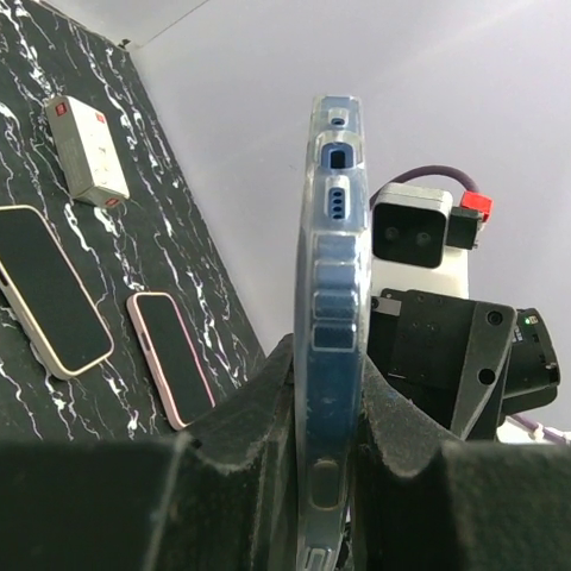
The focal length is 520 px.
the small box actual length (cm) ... 12.1
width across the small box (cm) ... 6.1
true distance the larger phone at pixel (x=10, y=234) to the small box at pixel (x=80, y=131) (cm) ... 16.7
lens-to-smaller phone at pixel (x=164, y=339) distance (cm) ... 55.4
